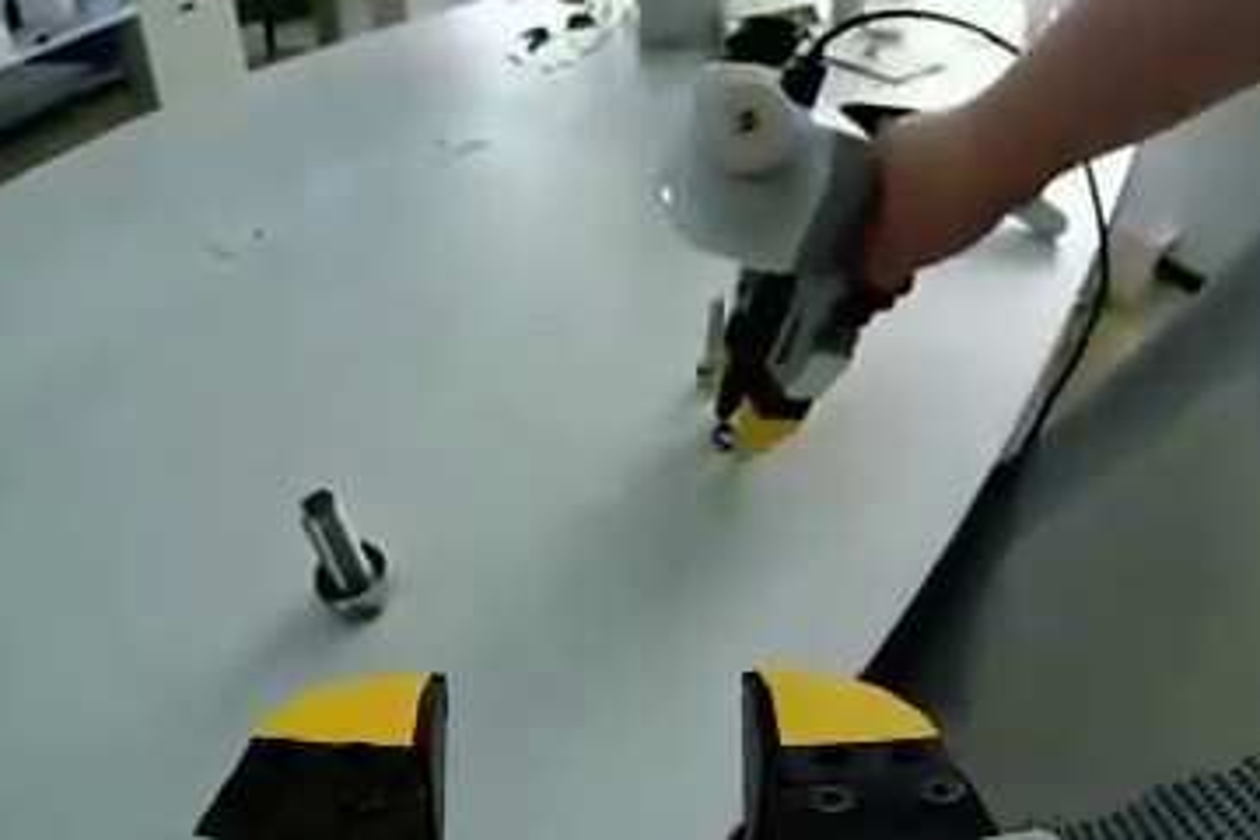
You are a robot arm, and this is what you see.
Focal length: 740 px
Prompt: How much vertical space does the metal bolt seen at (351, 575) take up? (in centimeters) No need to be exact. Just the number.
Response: 7

